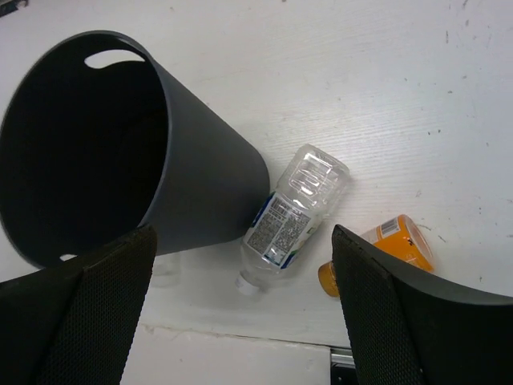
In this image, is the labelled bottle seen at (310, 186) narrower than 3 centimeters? no
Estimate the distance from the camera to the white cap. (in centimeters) roughly 38.7 centimeters
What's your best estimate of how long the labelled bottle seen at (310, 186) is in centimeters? roughly 19.6 centimeters
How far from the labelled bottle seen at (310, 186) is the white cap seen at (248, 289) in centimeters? roughly 14.7 centimeters
